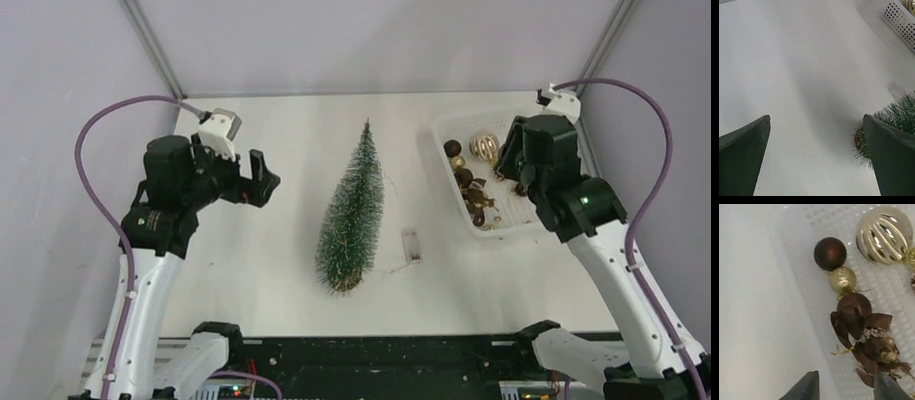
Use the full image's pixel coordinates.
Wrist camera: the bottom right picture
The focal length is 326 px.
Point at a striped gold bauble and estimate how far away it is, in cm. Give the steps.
Position in the image: (883, 234)
Endpoints: (884, 206), (884, 264)
Apparent size = 264 − 206 = 58 px
True size ≈ 7.4 cm
Depth = focal length × true size ÷ apparent size = 326 × 7.4 ÷ 58 = 41.6 cm
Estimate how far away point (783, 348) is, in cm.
47.7
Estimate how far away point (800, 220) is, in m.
0.429
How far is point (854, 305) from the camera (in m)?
0.419
